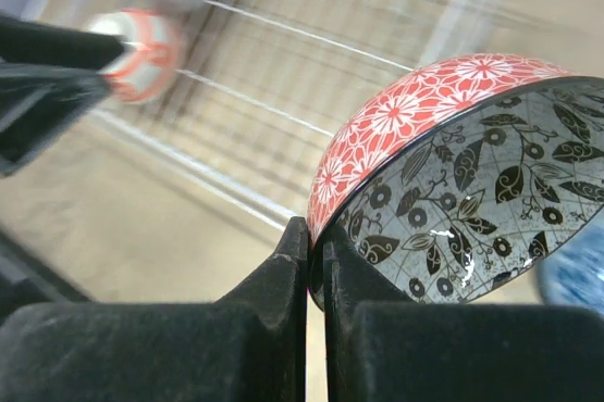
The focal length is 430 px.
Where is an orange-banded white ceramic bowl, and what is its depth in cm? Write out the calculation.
Pixel: (139, 76)
Edge pixels: (128, 9), (154, 99)
Size in pixels = √((154 - 128)² + (99 - 9)²) = 94 px
Actual size ≈ 9.8 cm
Distance = focal length × actual size / size in pixels = 430 × 9.8 / 94 = 44.8 cm
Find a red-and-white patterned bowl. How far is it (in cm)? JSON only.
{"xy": [470, 168], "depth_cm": 18.8}
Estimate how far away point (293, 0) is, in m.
0.495
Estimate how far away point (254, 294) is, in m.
0.081
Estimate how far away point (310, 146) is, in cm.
46.3
